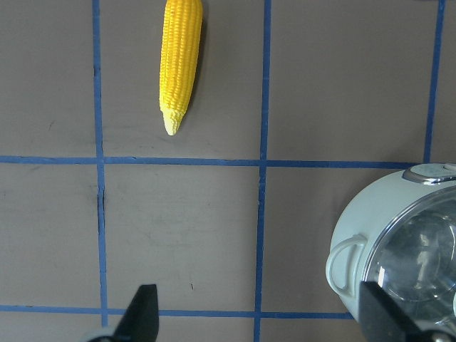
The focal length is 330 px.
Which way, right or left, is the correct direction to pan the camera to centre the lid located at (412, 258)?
Right
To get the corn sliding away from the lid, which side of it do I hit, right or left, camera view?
Right
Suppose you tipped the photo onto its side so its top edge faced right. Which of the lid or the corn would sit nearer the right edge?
The corn
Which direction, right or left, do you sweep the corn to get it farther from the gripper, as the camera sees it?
Left
